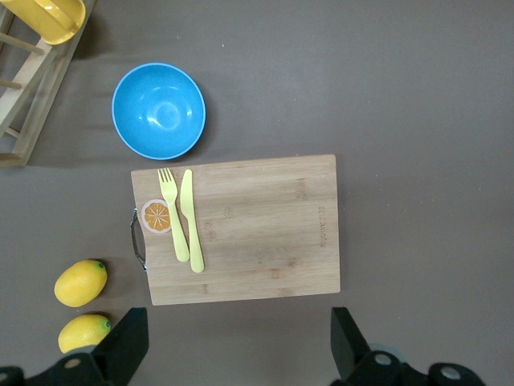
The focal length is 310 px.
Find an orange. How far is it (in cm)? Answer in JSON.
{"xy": [156, 215], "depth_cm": 50.9}
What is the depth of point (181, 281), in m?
0.53
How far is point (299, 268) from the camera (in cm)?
52.6
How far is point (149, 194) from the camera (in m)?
0.51
